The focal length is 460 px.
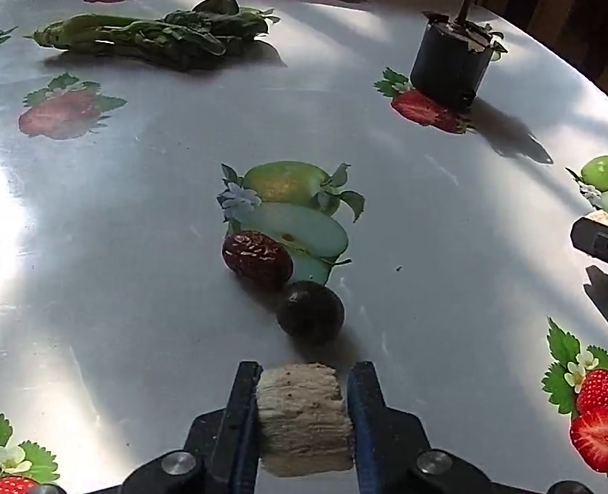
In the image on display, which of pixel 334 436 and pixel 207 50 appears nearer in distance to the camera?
pixel 334 436

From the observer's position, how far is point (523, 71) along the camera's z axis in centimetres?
40.3

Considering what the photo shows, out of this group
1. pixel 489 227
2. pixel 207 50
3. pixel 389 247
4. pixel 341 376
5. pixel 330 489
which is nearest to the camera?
pixel 330 489

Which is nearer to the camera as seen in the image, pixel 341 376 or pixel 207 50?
pixel 341 376

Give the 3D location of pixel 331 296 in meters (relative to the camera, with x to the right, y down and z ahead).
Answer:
(0.011, 0.020, 0.180)

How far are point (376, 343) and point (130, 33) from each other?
28.8 centimetres

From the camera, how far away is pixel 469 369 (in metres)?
0.186

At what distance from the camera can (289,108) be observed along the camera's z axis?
0.974 ft

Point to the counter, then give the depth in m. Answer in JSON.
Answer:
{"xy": [102, 277], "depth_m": 0.187}

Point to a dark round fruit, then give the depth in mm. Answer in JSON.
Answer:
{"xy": [309, 312], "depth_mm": 174}

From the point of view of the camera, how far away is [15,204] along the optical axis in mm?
205

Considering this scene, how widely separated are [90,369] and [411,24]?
468mm

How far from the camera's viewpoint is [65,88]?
28.0 cm

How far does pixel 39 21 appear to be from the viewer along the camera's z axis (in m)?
0.358

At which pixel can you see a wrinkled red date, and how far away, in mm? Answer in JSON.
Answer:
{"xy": [258, 258], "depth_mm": 187}

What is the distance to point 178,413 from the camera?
0.510 ft

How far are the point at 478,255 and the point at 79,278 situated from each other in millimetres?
200

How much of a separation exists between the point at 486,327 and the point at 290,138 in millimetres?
158

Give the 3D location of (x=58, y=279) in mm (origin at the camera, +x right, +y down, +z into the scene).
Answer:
(-109, 14, 182)

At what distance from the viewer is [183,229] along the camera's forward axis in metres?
0.213
